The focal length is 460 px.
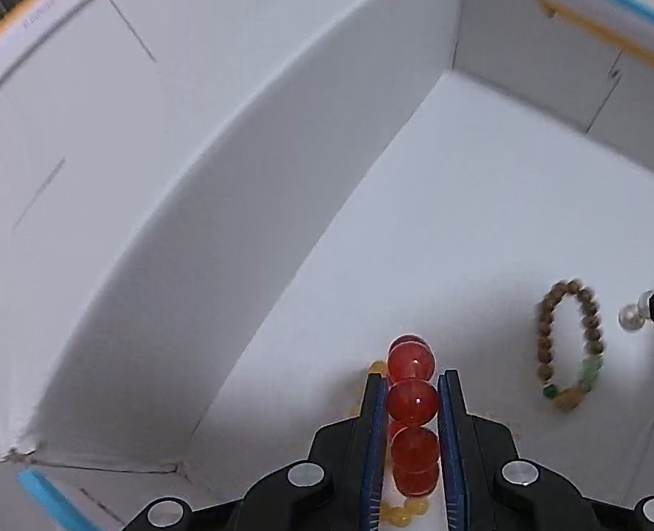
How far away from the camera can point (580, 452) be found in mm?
196

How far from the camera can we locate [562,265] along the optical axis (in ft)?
0.793

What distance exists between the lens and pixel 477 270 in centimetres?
24.5

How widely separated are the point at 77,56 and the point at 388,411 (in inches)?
13.02

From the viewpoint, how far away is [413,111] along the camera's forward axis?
0.965ft

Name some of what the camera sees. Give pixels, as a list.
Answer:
- brown bracelet (571, 343)

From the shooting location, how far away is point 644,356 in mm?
213

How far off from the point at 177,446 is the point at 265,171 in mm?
141

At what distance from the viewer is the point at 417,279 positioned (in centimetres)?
24.6

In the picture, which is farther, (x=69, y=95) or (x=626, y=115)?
(x=69, y=95)

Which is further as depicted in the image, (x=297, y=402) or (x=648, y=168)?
(x=648, y=168)

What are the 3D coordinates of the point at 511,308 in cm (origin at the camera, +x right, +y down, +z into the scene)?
(10.0, 2.4, 23.3)

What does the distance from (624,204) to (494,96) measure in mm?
122

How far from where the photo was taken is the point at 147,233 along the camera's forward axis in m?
0.134

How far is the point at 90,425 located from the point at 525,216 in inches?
9.90

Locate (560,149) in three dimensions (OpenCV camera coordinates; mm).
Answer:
(157, -82, 276)

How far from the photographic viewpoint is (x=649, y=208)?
25.3 centimetres

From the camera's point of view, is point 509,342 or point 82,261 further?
point 82,261
